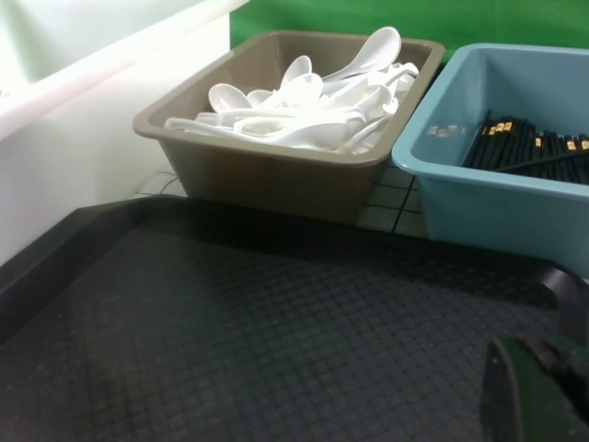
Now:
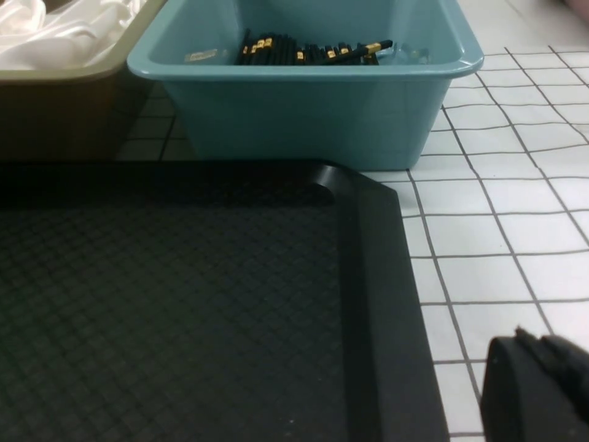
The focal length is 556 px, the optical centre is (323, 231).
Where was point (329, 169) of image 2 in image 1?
[558, 274]
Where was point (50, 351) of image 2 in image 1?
[296, 389]
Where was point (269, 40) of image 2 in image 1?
[509, 124]
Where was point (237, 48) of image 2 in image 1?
[475, 127]
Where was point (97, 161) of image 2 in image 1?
[345, 225]
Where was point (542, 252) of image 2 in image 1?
out of view
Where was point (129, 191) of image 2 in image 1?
[367, 256]
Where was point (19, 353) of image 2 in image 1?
[274, 383]
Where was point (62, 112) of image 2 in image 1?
[330, 184]
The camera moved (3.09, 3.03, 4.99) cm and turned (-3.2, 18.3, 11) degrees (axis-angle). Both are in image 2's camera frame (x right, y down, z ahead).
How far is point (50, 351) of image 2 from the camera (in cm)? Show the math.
Match in image 1: (296, 389)
Lens distortion: small
With the camera's turn undone = (296, 389) rotated by (3.2, -18.3, -11) degrees = (142, 384)
Disparity in x = 142 − 50 = 92 px
Pixels from centre = 142 − 323 = -181 px
Depth = (focal length × move right − pixels from centre × move ahead) / disparity = (556 × 3.09 − (-181) × 4.99) / 92 = (1718.04 − (-903.19)) / 92 = 2621.23 / 92 = 28.5 cm
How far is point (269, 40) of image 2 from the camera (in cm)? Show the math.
Match in image 1: (509, 124)
Lens distortion: small
With the camera's turn undone = (509, 124) rotated by (3.2, -18.3, -11) degrees = (302, 81)
Disparity in y = 81 − 40 = 41 px
Pixels from centre = 81 − 231 = -150 px
Depth = (focal length × move down − pixels from centre × move ahead) / disparity = (556 × 3.03 − (-150) × 4.99) / 41 = (1684.68 − (-748.5)) / 41 = 2433.18 / 41 = 59.3 cm
